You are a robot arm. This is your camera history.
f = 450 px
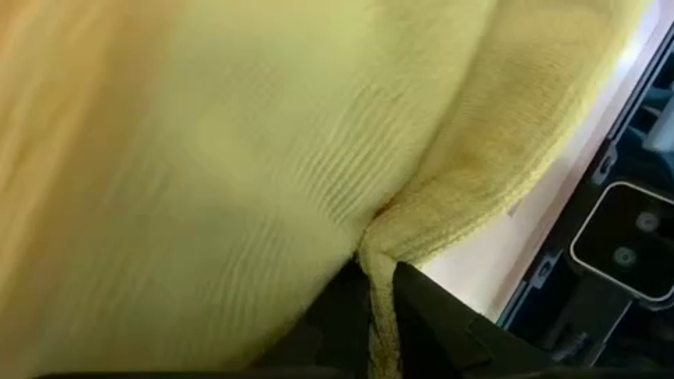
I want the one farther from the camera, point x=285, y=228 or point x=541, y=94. point x=541, y=94
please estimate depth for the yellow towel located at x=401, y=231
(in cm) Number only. 10.3
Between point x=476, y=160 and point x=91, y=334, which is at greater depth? point x=476, y=160
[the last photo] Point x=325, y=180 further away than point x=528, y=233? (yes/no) No.
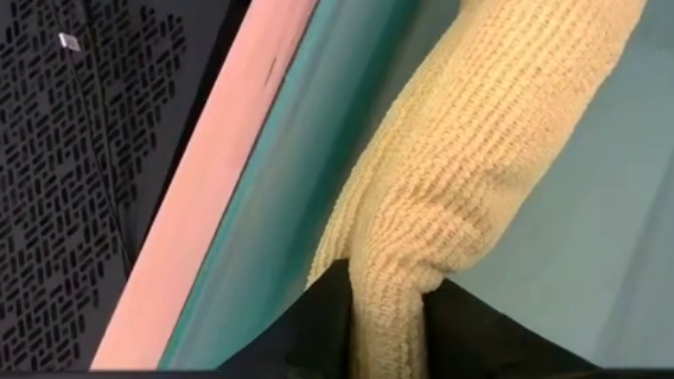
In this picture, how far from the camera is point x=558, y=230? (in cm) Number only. 13.8
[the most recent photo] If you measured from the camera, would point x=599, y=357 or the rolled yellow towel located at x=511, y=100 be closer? rolled yellow towel located at x=511, y=100
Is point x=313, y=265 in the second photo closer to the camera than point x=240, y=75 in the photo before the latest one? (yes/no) No.
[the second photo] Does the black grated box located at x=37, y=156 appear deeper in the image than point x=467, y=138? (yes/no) Yes.
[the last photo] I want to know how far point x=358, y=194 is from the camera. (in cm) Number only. 10.1
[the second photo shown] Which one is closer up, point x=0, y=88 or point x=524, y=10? point x=524, y=10
